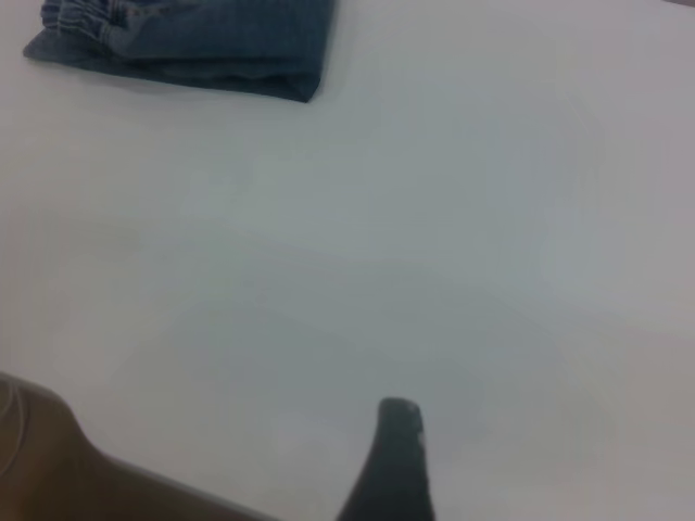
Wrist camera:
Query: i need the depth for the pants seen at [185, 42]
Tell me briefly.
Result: Relative to the camera, the pants seen at [185, 42] sits at a depth of 570 mm.
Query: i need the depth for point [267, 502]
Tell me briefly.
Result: Relative to the camera, point [267, 502] sits at a depth of 392 mm.
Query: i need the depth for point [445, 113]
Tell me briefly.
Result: Relative to the camera, point [445, 113] sits at a depth of 558 mm.
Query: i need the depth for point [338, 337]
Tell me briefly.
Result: Relative to the camera, point [338, 337] sits at a depth of 446 mm.
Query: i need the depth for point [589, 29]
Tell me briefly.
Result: Relative to the camera, point [589, 29] sits at a depth of 610 mm.
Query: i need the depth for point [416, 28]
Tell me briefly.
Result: Relative to the camera, point [416, 28] sits at a depth of 617 mm.
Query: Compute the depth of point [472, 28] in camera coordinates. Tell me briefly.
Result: The camera sees point [472, 28] at a depth of 616 mm.
